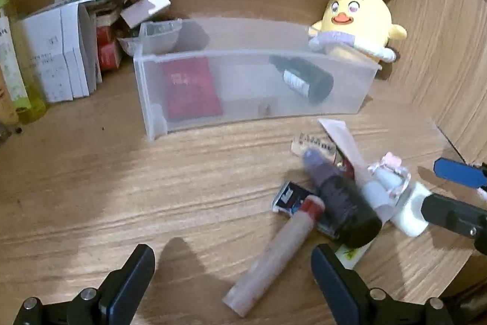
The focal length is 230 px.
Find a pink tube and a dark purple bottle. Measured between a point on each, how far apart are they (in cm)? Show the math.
Pink tube: pixel (272, 262), depth ≈ 11.5 cm
Dark purple bottle: pixel (341, 199), depth ≈ 12.3 cm
Offset in the image plane ≈ 5.3 cm
Depth offset = 12.3 - 11.5 = 0.8 cm
Straight-line distance = sqrt(offset in the image plane^2 + depth offset^2) = sqrt(5.3^2 + 0.8^2) = 5.4 cm
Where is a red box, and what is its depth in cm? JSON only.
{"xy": [192, 93], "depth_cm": 17.2}
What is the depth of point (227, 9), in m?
0.338
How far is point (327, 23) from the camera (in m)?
0.334
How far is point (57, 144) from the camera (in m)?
0.184
